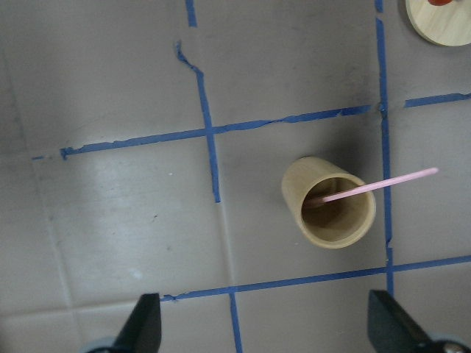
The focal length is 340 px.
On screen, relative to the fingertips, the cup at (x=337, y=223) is higher.
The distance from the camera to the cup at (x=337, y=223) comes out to 41 cm.
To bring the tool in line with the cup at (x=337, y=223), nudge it right.
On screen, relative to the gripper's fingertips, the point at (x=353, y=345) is lower.
